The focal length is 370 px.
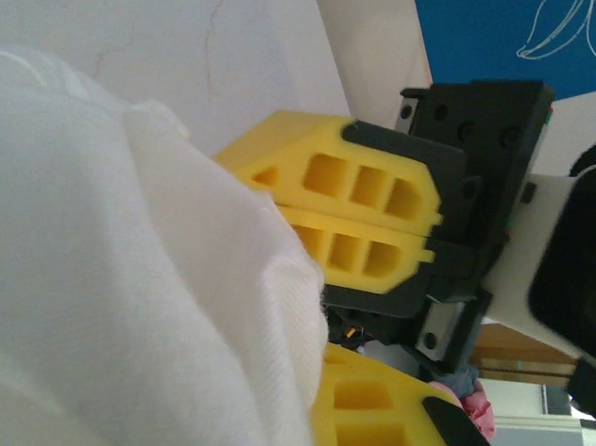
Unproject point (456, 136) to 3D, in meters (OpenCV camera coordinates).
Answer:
(0.053, -0.029, 0.124)

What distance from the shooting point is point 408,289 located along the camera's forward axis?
4.26 inches

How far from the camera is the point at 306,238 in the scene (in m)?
0.099

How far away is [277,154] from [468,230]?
0.066 m

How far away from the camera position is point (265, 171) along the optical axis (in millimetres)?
91

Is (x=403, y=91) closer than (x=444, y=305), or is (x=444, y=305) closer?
(x=444, y=305)

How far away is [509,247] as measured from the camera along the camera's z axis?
122mm

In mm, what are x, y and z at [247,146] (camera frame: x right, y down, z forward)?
(-13, -20, 97)

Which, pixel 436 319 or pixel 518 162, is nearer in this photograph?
pixel 518 162

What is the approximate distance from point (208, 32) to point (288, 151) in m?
0.322

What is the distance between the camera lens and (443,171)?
10.1cm

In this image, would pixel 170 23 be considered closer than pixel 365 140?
No

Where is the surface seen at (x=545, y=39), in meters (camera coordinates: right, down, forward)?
(0.349, -0.260, 0.518)

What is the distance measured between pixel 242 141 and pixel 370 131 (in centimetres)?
3.5

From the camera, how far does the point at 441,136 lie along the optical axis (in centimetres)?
13.0

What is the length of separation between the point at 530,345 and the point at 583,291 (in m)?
1.086

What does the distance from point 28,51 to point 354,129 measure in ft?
0.749

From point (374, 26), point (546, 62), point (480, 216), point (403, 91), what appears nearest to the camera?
point (480, 216)

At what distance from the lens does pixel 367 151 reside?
3.67 inches

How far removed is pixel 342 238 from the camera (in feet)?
0.333

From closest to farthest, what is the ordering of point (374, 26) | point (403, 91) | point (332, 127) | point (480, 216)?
point (332, 127) < point (480, 216) < point (403, 91) < point (374, 26)

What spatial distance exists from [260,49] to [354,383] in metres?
0.422

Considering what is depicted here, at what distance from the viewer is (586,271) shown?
0.090 m
